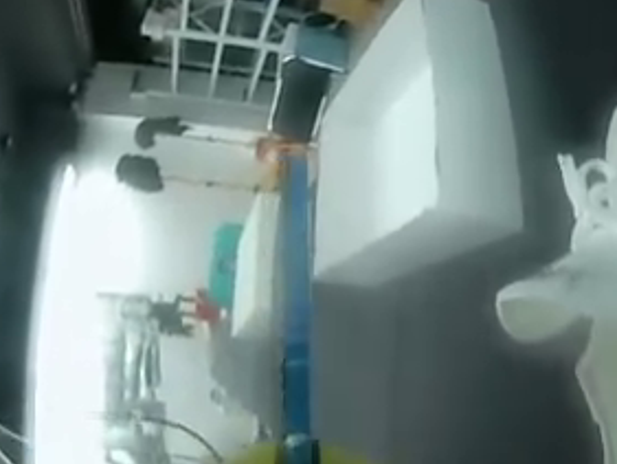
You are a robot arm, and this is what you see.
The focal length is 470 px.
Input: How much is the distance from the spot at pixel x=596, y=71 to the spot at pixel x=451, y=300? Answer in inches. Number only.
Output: 12.0
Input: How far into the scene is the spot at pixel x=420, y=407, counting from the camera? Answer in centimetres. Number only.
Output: 54.5
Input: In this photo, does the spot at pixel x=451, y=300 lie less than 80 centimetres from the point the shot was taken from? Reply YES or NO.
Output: YES.
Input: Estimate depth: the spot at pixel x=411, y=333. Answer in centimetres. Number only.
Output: 59.9
